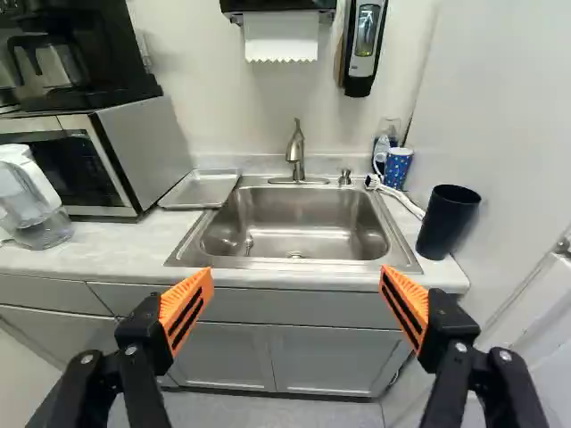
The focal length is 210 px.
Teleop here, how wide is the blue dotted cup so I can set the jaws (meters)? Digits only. 0.083
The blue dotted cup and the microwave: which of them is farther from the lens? blue dotted cup
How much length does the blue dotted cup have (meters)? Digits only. 0.141
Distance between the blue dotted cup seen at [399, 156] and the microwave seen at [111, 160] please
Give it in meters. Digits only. 0.884
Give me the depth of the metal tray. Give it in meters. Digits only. 0.879
